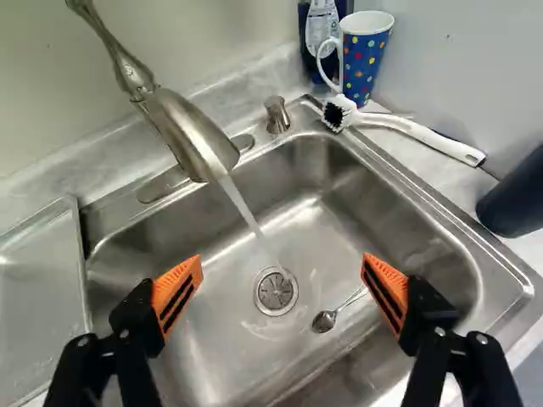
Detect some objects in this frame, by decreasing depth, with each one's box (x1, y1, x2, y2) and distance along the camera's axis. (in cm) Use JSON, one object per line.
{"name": "stainless steel sink", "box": [83, 97, 543, 407], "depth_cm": 55.3}
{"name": "metal sink strainer", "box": [255, 266, 299, 316], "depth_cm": 49.6}
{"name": "metal spoon", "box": [311, 287, 368, 333], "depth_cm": 44.2}
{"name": "metal faucet", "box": [265, 96, 291, 135], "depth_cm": 42.8}
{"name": "white dish brush", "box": [322, 94, 486, 167], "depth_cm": 38.1}
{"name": "dish soap bottle", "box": [298, 0, 346, 84], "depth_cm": 36.2}
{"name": "blue polka dot mug", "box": [316, 11, 395, 108], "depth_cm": 33.0}
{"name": "metal faucet", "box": [66, 0, 240, 182], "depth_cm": 17.3}

